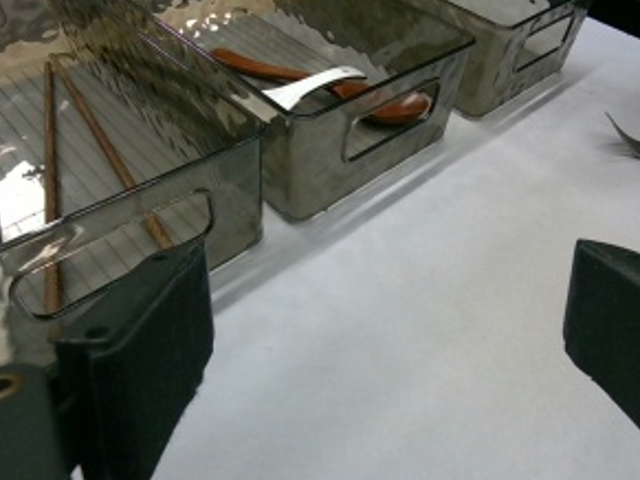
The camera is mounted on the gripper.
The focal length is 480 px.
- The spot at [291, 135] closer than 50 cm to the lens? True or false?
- true
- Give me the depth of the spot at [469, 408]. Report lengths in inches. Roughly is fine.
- That's 9 in.
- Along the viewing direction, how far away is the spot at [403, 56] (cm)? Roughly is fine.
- Its depth is about 35 cm.
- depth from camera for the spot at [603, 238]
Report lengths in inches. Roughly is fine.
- It's roughly 12 in from the lens.
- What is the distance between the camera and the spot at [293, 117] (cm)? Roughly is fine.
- 23 cm.
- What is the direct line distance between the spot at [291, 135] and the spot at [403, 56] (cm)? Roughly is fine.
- My estimate is 17 cm.
